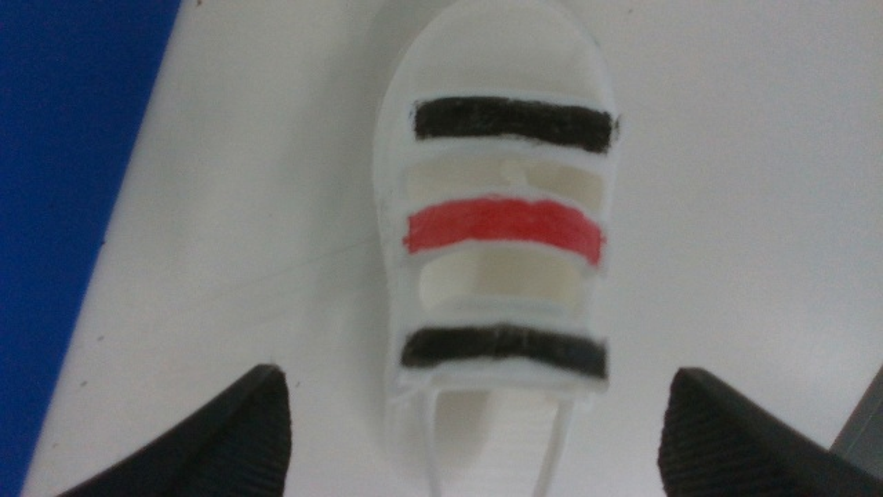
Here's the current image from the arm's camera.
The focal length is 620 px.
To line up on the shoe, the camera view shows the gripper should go up.
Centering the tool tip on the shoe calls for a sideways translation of 0.5 centimetres to the right.
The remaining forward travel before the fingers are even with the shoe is 1.8 centimetres.
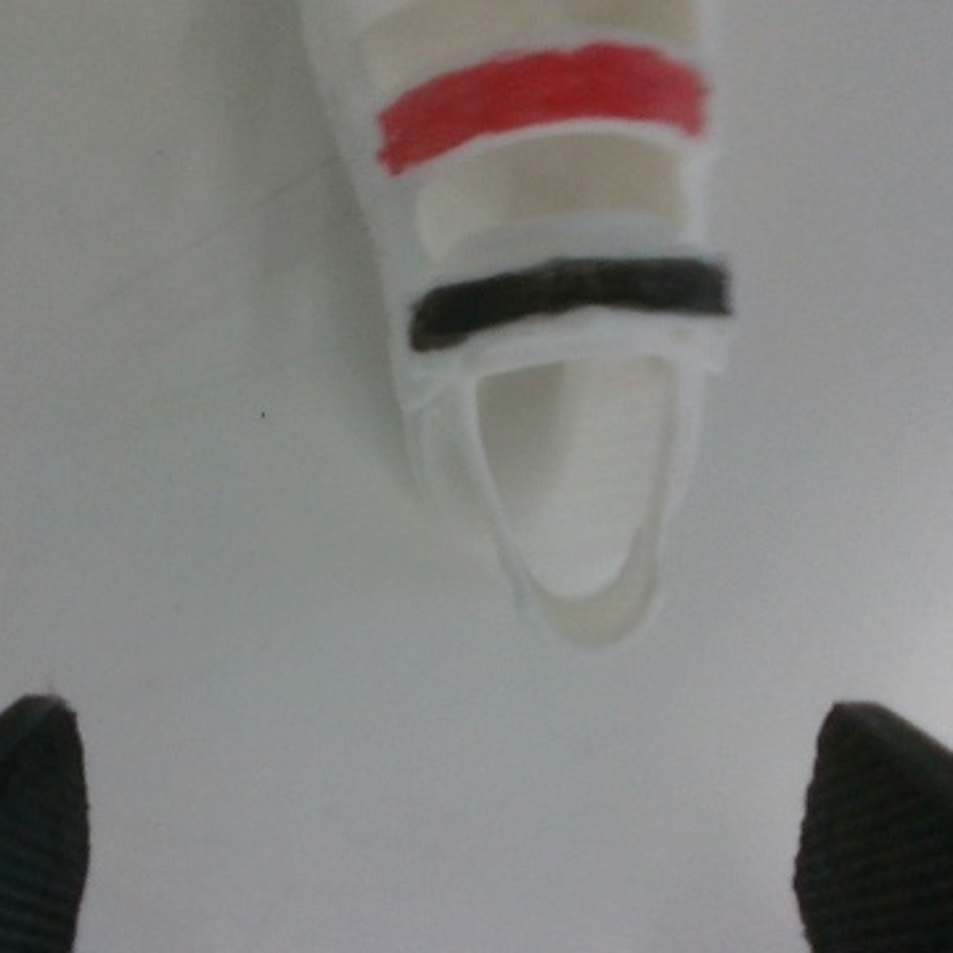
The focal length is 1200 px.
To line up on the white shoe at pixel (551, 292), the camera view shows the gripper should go up.
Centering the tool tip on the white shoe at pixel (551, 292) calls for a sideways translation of 1.4 centimetres to the right.
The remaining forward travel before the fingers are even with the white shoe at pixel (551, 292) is 4.1 centimetres.
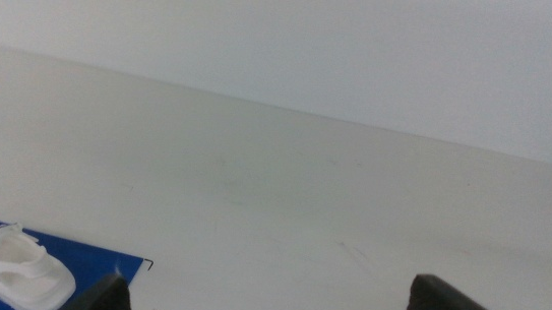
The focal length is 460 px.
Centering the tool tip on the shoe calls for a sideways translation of 18.8 centimetres to the left.
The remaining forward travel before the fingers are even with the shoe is 20.6 centimetres.
